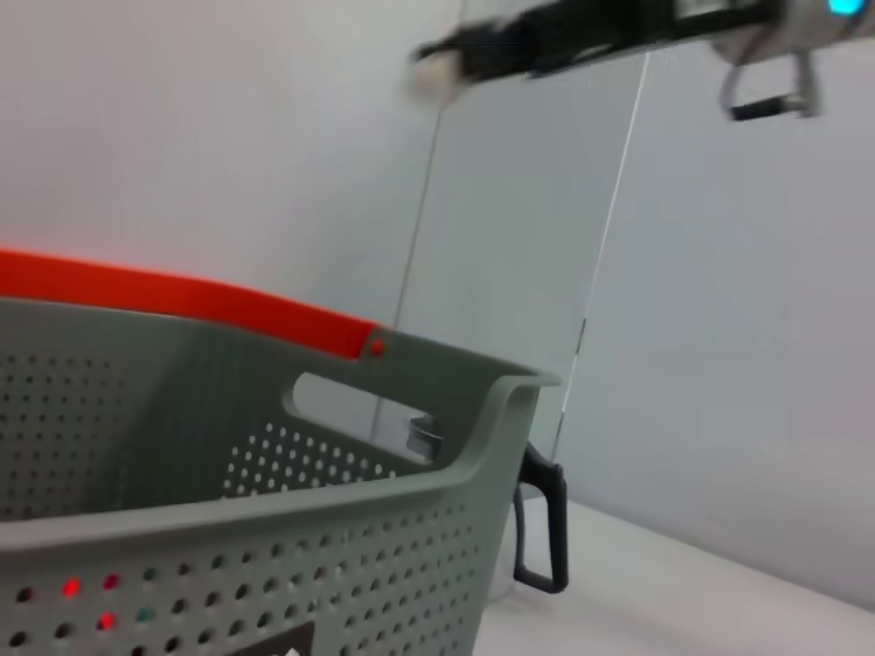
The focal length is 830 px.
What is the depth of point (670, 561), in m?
0.829
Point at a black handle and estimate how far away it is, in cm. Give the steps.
Location: (539, 472)
Opposite edges: (539, 452), (541, 590)
Size in the image = √((541 − 539)² + (590 − 452)²) = 138 px
Real size ≈ 10.1 cm
Depth = focal length × real size ÷ size in the image = 830 × 10.1 ÷ 138 = 60.7 cm
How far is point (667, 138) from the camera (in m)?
0.942
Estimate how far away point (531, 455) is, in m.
0.599
